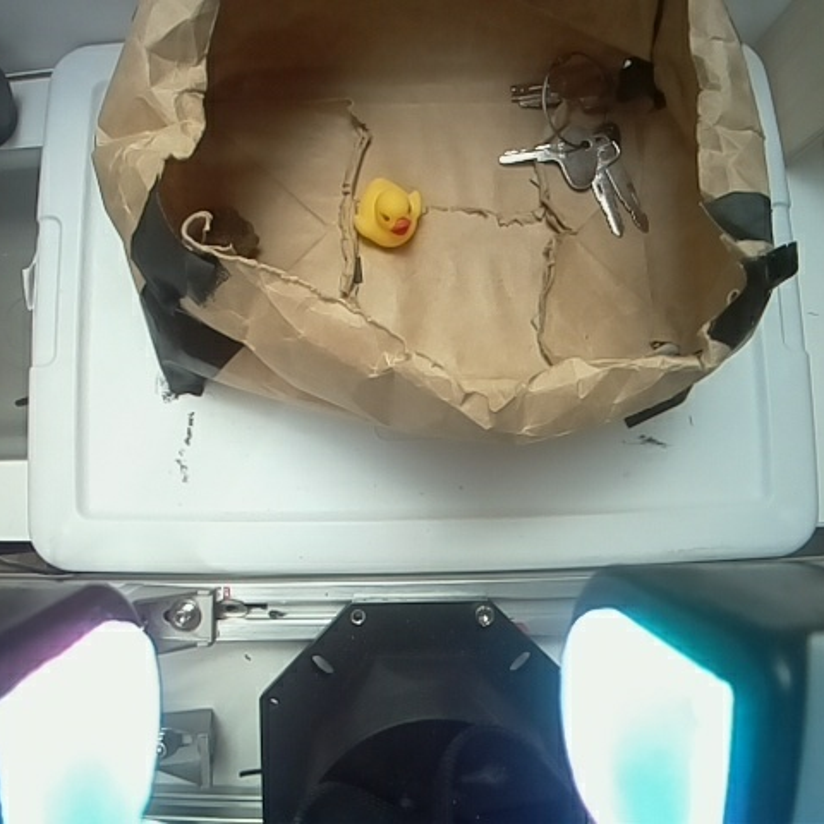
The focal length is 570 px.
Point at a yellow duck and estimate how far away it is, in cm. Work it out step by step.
Pixel: (387, 218)
Endpoints: (361, 204), (415, 225)
Span in the image = √((415 − 361)² + (225 − 204)²) = 58 px
Physical span ≈ 3.0 cm
Distance = focal length × physical span ÷ span in the image = 570 × 3.0 ÷ 58 = 29.5 cm
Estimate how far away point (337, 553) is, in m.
0.29
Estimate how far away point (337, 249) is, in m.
0.30
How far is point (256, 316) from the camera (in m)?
0.18
